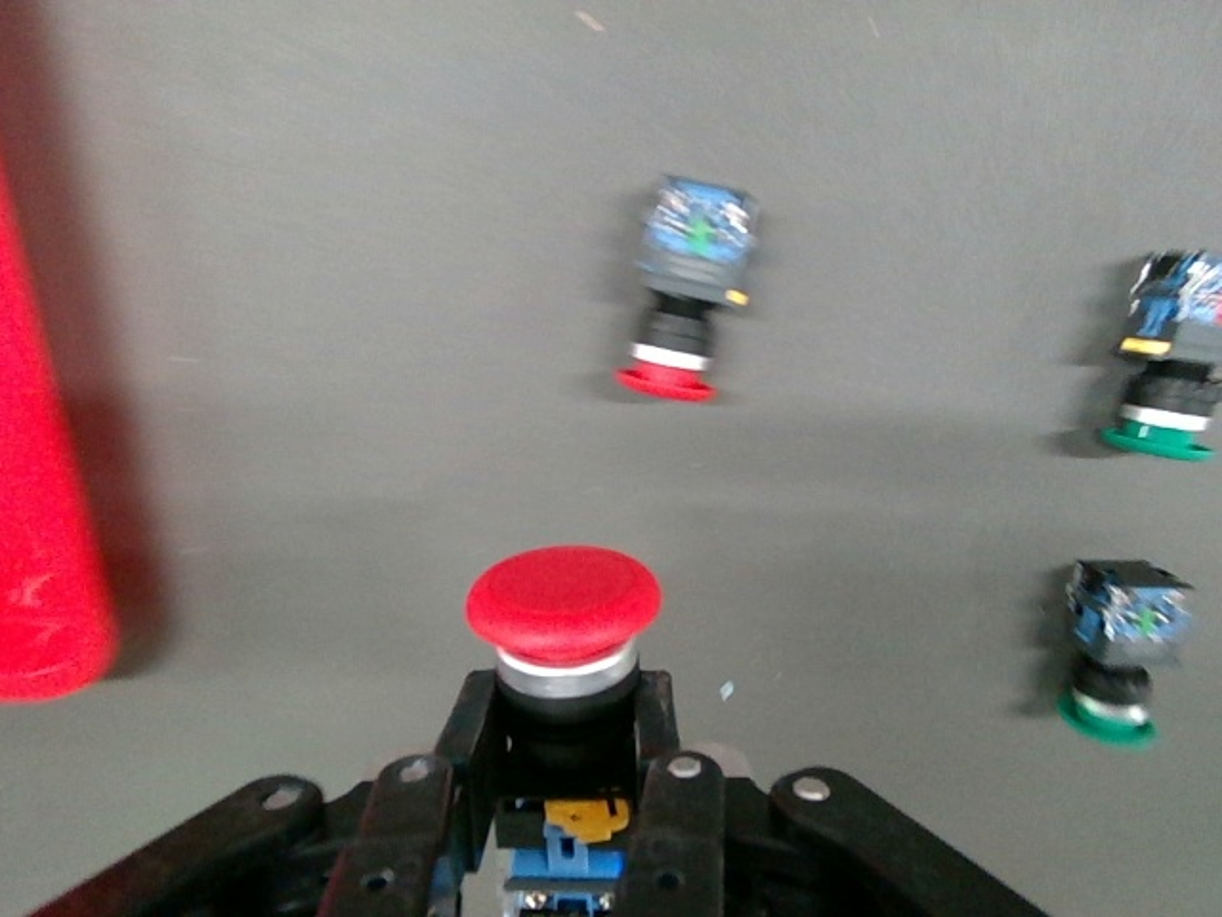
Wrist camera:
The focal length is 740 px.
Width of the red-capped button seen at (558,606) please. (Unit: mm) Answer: 36
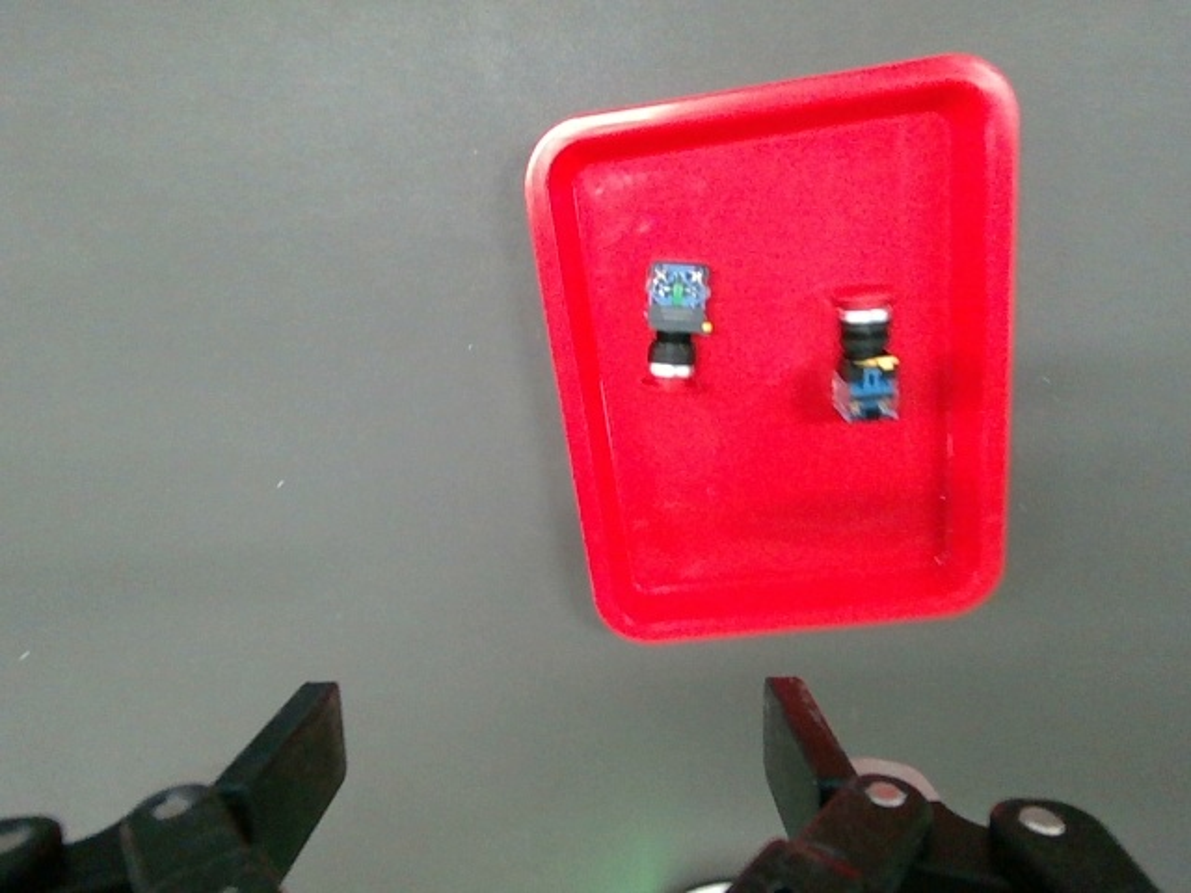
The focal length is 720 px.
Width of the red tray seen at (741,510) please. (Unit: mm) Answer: 262
